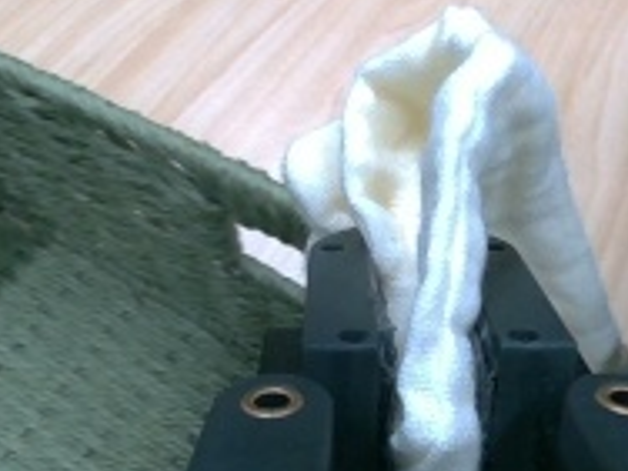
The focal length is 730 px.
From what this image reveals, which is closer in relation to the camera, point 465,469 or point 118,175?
point 465,469

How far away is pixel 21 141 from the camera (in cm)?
23.1

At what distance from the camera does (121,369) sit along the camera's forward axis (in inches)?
10.49

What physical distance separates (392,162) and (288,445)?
2.05 inches

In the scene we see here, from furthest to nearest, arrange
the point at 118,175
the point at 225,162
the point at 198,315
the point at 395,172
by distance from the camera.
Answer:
1. the point at 198,315
2. the point at 118,175
3. the point at 225,162
4. the point at 395,172

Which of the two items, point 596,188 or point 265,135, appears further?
point 265,135

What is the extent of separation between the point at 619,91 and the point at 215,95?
0.614 ft

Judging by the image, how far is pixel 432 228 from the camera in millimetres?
97

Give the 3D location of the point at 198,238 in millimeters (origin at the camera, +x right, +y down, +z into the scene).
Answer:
(-32, 1, 206)

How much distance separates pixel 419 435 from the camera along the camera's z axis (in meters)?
0.083

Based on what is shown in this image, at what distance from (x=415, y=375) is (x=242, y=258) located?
0.122 meters

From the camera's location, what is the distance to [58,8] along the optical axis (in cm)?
39.0

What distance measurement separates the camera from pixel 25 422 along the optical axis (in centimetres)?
25.7

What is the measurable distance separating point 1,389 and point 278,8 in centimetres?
22.7

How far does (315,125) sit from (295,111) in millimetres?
12

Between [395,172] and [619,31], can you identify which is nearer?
[395,172]

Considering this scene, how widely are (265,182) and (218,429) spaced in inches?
3.81

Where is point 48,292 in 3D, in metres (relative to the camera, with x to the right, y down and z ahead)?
(-0.103, 0.023, 0.288)

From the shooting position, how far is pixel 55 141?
0.697ft

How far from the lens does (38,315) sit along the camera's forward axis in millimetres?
282

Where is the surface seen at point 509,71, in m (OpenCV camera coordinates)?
(0.028, -0.023, 0.105)

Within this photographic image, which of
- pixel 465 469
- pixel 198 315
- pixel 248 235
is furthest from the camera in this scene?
pixel 248 235

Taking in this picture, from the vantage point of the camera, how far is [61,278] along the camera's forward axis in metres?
0.291
